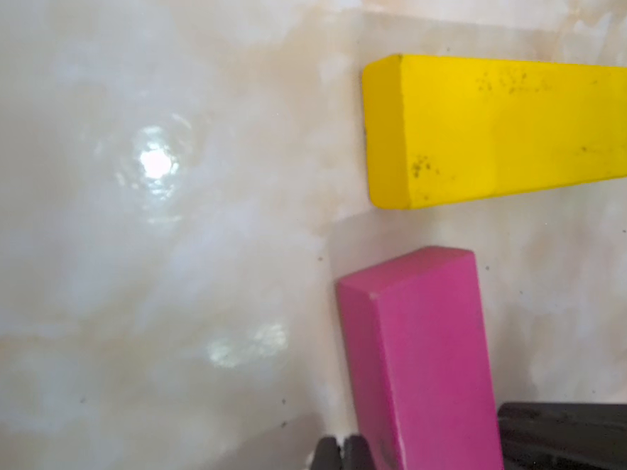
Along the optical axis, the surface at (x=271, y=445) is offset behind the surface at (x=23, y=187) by 0.023m.
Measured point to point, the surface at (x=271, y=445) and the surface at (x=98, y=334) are 0.040m apart.
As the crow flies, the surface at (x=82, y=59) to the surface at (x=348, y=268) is 0.062m.
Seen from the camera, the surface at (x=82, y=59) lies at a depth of 0.079m.
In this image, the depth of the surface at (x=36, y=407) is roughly 0.081m.
